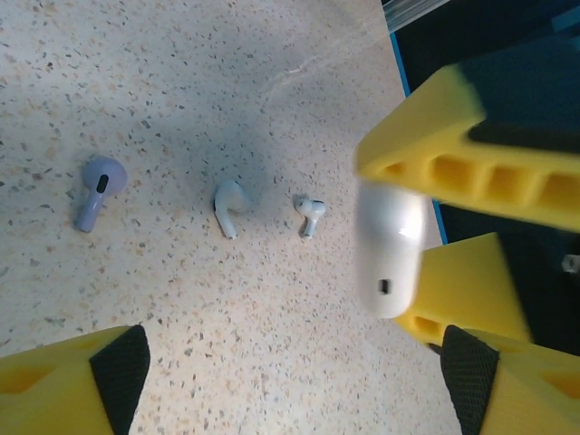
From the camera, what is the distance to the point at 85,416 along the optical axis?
2.67 inches

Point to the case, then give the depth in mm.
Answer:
(389, 244), 103 mm

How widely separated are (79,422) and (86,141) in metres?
0.121

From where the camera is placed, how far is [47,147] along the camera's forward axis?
0.138 metres

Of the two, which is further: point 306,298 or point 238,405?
point 306,298

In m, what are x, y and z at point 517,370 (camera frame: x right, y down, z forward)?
(0.045, 0.030, 0.069)

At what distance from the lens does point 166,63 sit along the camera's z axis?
19.6 cm

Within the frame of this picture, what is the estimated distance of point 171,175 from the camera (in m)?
0.182

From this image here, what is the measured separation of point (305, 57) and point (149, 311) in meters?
0.274

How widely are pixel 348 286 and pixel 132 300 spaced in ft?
0.610

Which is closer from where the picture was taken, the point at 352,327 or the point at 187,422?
the point at 187,422

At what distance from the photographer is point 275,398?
201 mm

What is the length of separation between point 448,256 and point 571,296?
45 millimetres

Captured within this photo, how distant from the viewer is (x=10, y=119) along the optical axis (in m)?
0.131

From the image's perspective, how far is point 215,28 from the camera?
23.8cm

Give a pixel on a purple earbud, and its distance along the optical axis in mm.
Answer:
[95, 190], 140 mm

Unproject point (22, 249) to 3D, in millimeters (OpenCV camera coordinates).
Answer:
(-95, 12, 124)

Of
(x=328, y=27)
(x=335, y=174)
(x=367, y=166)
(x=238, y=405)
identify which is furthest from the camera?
(x=328, y=27)

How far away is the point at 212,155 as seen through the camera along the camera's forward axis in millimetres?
208
